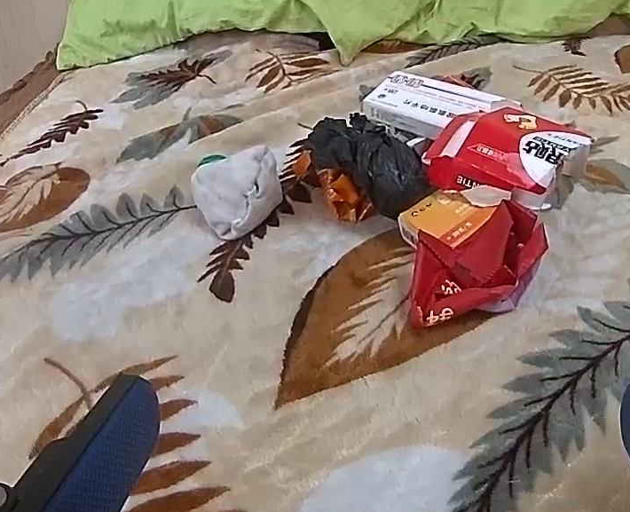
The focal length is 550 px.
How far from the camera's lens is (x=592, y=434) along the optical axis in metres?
0.220

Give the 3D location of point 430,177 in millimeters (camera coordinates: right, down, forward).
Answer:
(72, -49, 335)

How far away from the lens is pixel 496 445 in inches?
8.93

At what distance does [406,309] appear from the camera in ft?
0.983

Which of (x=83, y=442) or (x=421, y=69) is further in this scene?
(x=421, y=69)

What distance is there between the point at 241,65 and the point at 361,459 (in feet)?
1.863

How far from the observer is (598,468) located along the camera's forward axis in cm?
20.9

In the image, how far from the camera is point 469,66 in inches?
24.10

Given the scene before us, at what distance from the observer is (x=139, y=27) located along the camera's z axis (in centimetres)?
72.1

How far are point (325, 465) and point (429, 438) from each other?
49 millimetres

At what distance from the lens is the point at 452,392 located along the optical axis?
0.824 ft

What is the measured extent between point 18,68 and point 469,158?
3.805 ft

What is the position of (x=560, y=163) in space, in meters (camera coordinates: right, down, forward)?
(0.139, -0.052, 0.287)

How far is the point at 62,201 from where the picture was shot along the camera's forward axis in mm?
454

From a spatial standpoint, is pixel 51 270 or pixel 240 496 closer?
pixel 240 496

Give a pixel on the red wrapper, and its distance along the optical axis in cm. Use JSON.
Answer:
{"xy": [473, 277], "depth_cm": 28.4}

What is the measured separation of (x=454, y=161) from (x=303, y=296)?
0.399 ft

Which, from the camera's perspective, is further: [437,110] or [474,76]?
[474,76]
